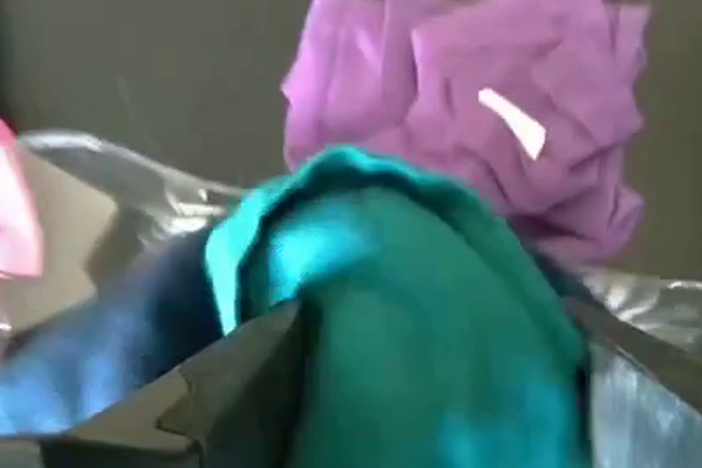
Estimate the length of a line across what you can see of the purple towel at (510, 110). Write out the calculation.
Real size ≈ 15.1 cm
Edge pixels: (290, 104), (639, 114)
Size in pixels = √((639 - 290)² + (114 - 104)²) = 349 px
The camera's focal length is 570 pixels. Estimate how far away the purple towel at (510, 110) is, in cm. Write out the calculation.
Depth = focal length × real size / size in pixels = 570 × 15.1 / 349 = 24.7 cm
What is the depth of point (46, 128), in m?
0.264
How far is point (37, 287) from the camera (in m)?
0.251
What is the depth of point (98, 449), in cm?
3.9
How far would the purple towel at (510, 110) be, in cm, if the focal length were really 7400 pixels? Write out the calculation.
Depth = focal length × real size / size in pixels = 7400 × 15.1 / 349 = 320.2 cm
